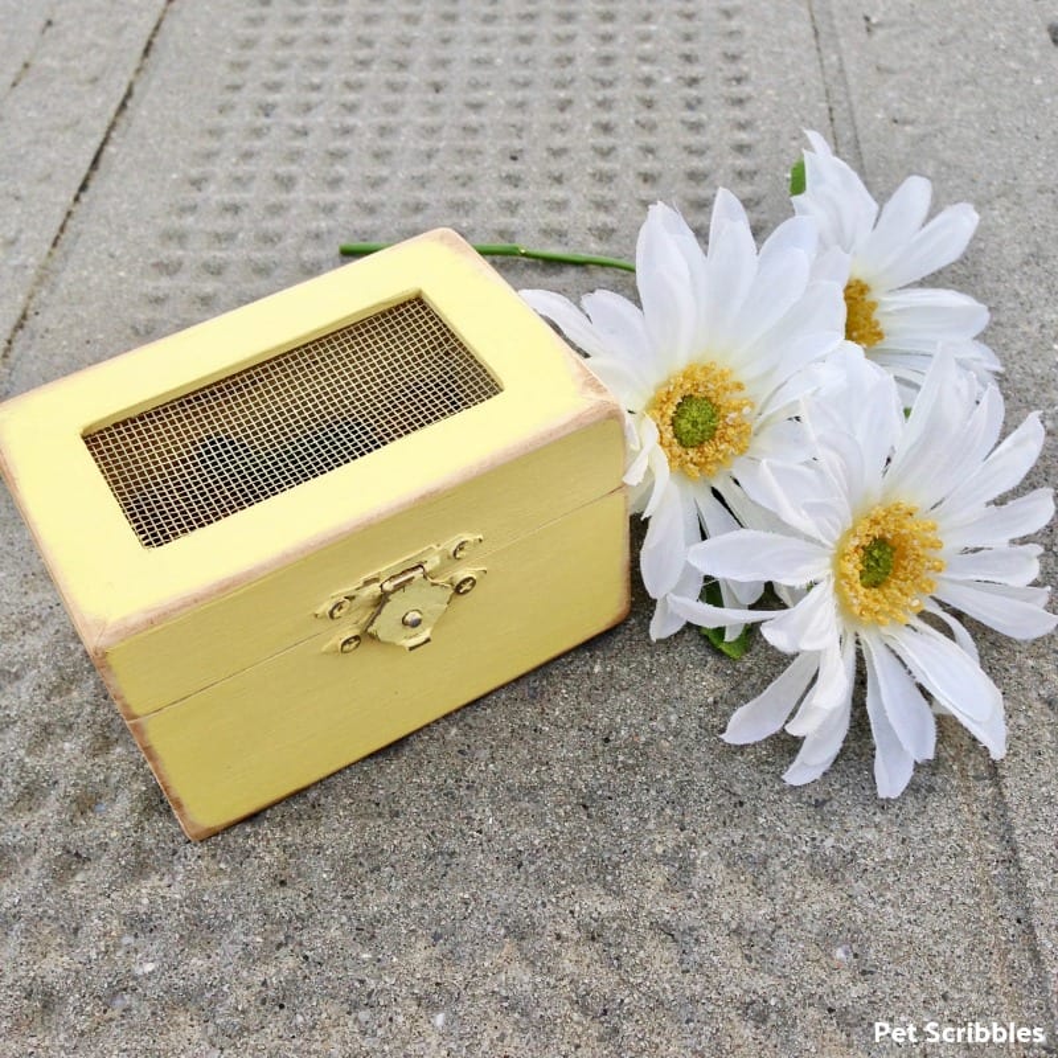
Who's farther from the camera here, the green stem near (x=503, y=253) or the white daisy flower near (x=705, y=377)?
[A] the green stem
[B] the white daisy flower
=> [A]
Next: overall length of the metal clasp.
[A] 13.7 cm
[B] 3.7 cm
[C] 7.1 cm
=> [B]
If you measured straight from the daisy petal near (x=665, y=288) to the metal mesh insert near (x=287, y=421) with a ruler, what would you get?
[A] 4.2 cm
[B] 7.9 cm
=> [B]
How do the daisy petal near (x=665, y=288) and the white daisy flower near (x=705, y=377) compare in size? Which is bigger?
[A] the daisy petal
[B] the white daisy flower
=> [B]
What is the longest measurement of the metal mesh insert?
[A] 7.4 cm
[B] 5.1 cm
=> [A]
